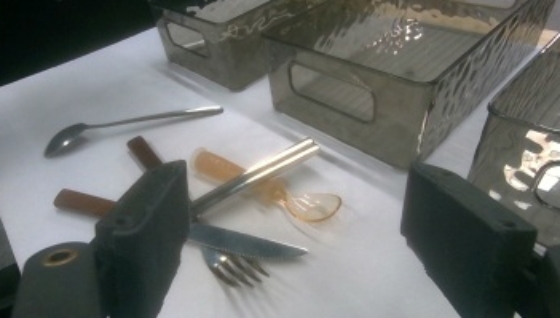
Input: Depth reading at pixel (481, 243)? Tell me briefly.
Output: 7.3 cm from the camera.
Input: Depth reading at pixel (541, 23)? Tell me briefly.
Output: 35.5 cm from the camera.
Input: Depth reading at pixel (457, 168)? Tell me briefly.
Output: 26.2 cm from the camera.
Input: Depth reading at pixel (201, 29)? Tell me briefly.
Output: 34.8 cm from the camera.
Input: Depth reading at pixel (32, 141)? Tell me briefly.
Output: 34.7 cm from the camera.
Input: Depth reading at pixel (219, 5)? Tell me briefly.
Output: 48.1 cm from the camera.
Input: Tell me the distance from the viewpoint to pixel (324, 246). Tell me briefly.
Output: 22.4 cm from the camera.
